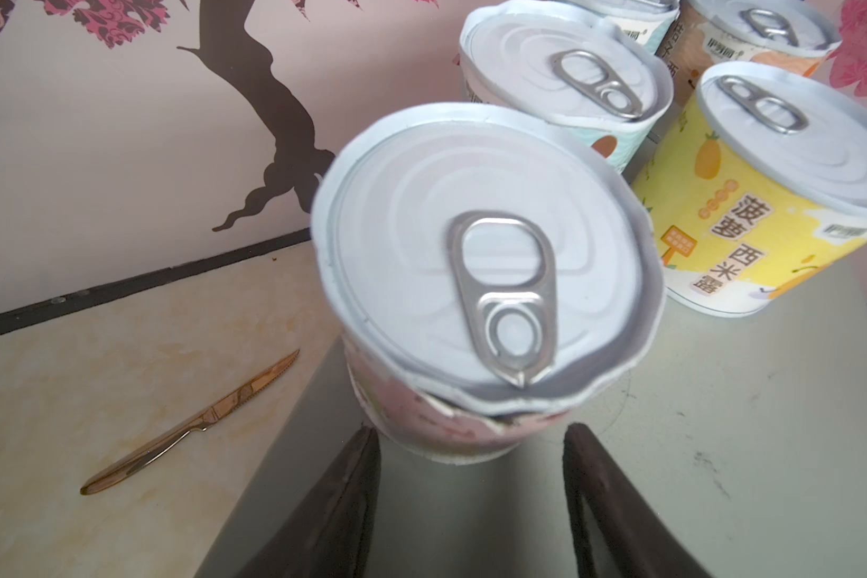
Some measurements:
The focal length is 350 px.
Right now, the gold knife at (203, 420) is 17.3 in from the gripper tips.
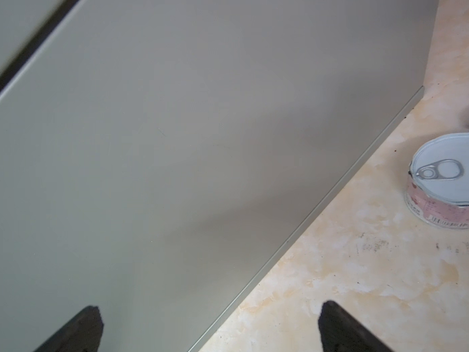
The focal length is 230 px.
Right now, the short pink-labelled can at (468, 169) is 11.0 in from the gripper tips.
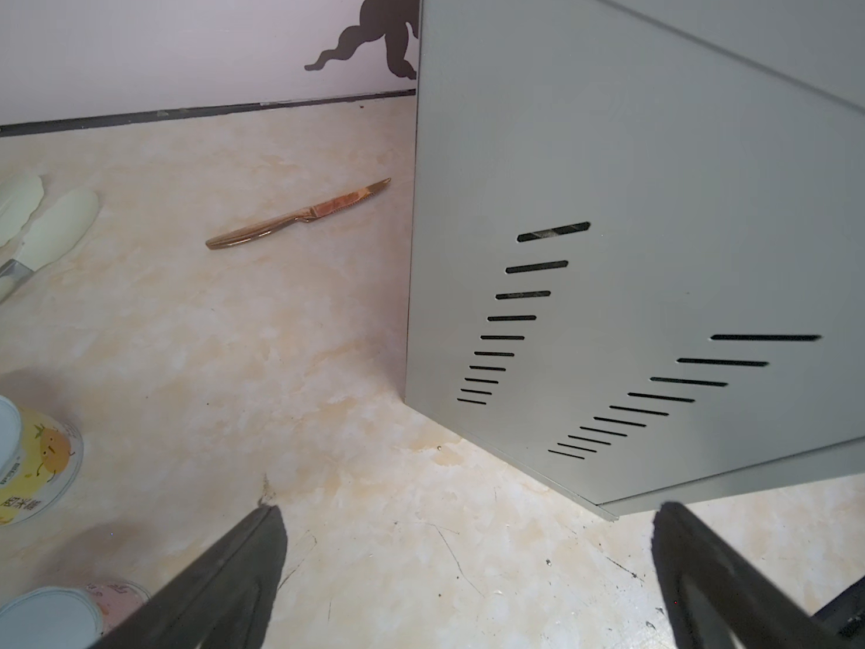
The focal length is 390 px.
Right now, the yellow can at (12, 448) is 13.4 in from the gripper tips.
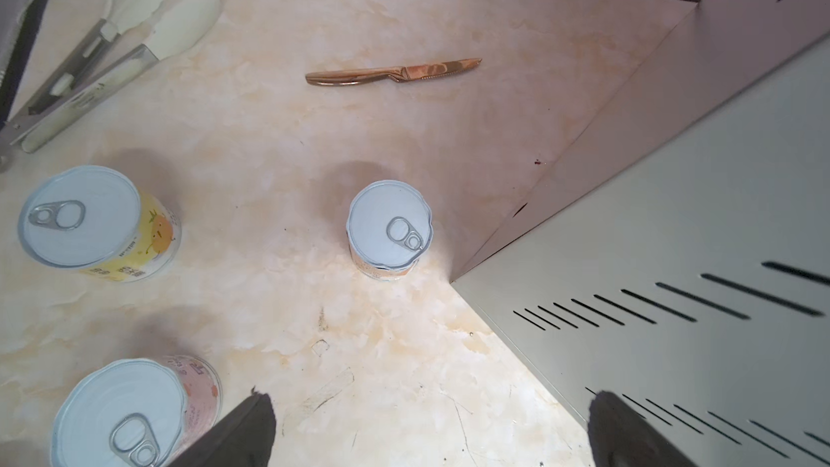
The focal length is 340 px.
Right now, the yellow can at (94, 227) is 11.4 in from the gripper tips.
